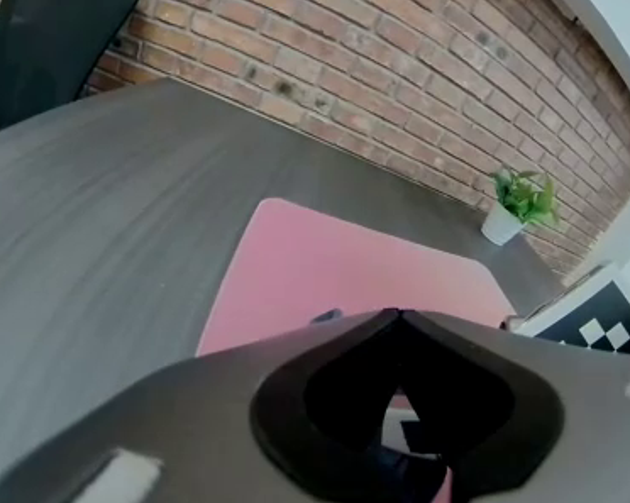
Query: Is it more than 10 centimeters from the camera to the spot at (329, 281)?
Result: yes
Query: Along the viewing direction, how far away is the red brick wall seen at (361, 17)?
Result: roughly 42 centimeters
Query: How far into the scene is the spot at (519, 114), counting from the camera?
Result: roughly 49 centimeters
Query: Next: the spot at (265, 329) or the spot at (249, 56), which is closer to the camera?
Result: the spot at (265, 329)
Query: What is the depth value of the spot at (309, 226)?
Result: roughly 36 centimeters
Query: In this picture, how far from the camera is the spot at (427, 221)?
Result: roughly 52 centimeters
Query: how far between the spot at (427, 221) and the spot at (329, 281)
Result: roughly 33 centimeters
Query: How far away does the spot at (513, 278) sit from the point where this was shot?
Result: roughly 46 centimeters
